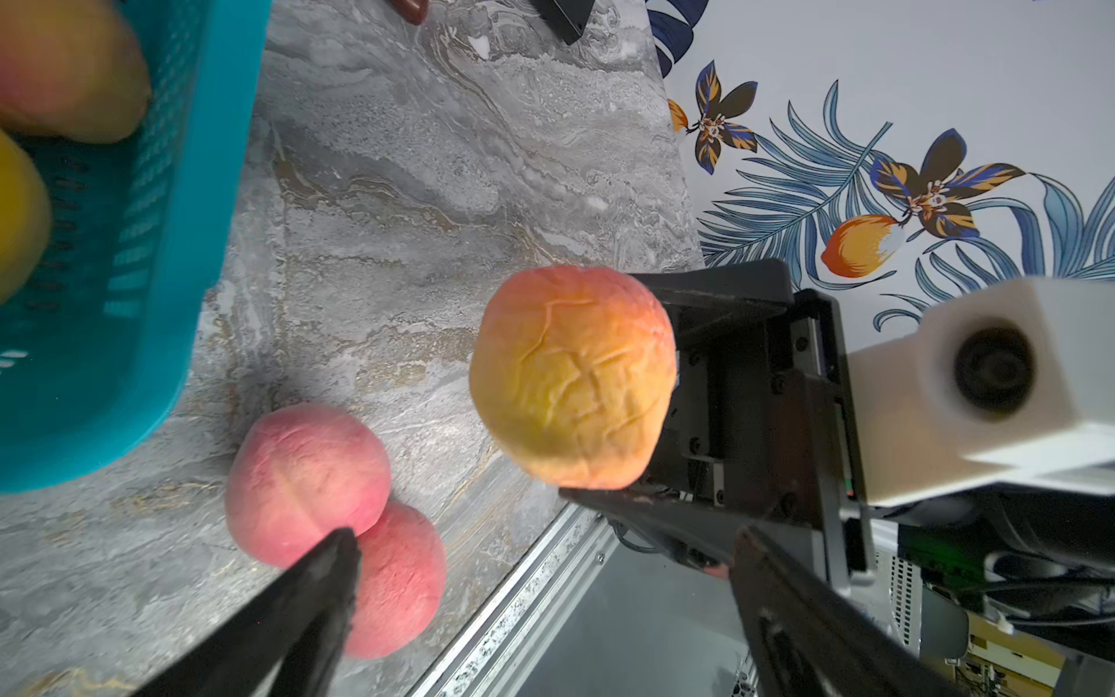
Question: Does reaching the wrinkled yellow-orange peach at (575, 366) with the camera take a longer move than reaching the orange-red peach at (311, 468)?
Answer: No.

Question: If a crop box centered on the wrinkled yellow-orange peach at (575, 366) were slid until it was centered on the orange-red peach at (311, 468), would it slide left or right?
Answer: Left.

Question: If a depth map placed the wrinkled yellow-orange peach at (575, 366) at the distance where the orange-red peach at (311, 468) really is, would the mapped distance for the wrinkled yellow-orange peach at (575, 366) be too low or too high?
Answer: Too high.

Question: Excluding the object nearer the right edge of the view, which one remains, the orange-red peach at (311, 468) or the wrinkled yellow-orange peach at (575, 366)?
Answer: The orange-red peach.

